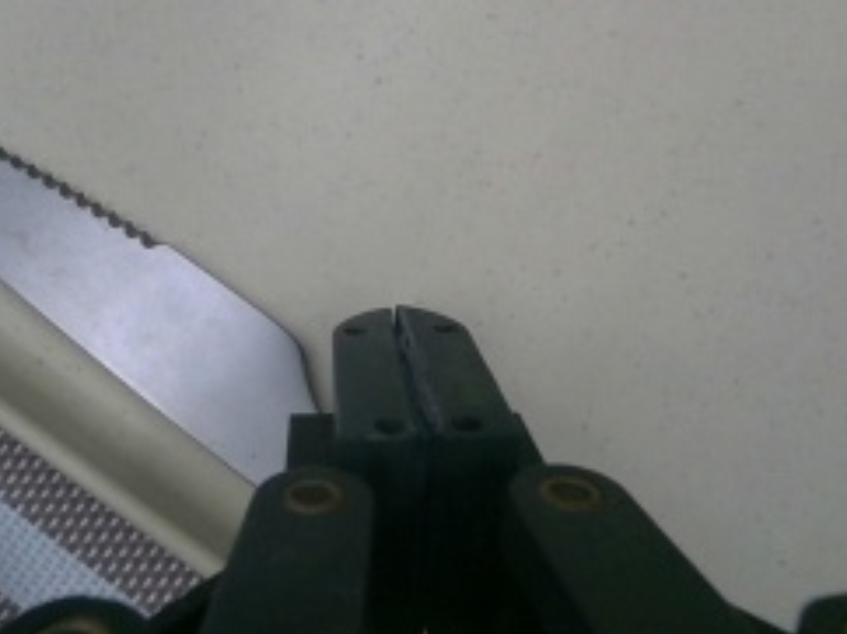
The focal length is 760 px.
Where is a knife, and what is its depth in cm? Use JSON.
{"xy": [47, 260], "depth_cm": 12.1}
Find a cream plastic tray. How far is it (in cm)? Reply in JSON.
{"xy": [680, 162], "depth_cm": 12.1}
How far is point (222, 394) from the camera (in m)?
0.12
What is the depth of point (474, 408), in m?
0.08
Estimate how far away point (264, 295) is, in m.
0.12
